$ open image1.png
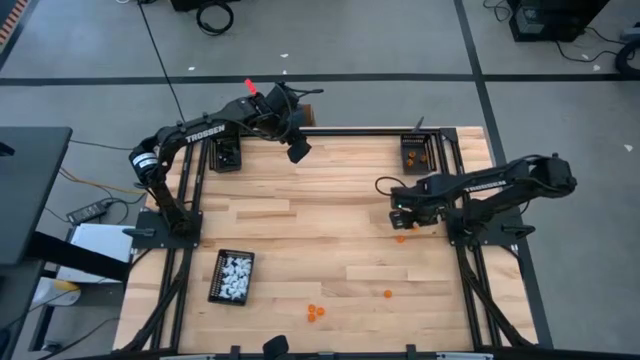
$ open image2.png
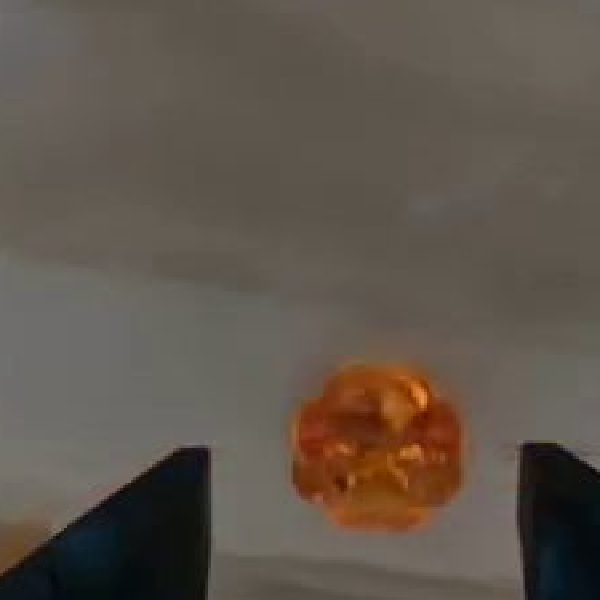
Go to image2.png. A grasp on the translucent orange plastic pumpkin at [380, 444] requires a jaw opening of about 2cm.
